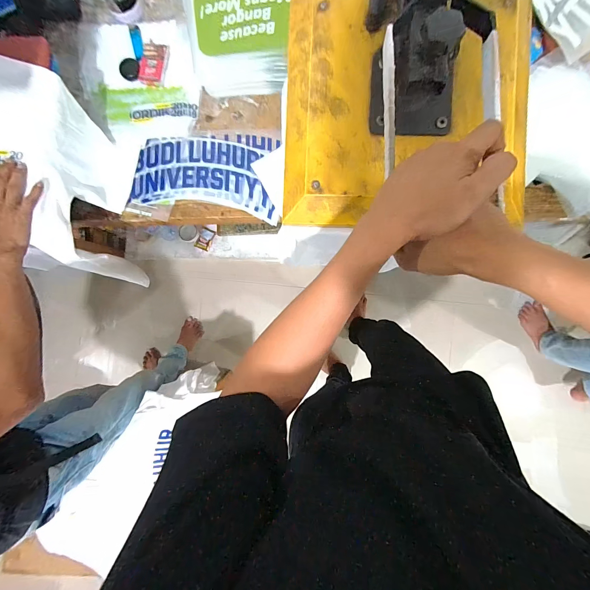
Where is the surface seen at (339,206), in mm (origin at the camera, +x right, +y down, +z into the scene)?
(70, -140, 459)

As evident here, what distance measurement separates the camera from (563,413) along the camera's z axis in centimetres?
129.4

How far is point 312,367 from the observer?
32.6cm

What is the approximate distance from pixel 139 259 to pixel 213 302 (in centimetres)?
39.5

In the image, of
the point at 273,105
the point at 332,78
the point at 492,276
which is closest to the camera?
the point at 492,276

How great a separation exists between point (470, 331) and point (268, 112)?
1284 millimetres

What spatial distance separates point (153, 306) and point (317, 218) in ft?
3.974

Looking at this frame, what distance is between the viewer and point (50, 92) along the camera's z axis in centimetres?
53.2

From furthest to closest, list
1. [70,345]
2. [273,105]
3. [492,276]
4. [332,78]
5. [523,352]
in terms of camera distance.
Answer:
[70,345] → [523,352] → [273,105] → [332,78] → [492,276]

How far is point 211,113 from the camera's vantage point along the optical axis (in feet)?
2.147

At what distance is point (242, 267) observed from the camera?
1398mm

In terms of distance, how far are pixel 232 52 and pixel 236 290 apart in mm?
976

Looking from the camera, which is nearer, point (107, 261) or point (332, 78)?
point (332, 78)

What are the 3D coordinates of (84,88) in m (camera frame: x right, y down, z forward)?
(-0.484, -0.475, 0.668)

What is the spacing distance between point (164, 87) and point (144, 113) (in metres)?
0.075

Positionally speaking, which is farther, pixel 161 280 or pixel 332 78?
pixel 161 280

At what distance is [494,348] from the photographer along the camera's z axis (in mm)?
1350

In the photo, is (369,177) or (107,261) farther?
(107,261)

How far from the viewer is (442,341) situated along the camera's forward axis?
4.553ft

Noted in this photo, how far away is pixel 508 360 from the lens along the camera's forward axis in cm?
135.9

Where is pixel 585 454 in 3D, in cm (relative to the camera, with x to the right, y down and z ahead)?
(125.6, 68.8, 125.3)

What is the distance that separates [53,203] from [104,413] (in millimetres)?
557

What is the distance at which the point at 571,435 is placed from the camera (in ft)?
4.237
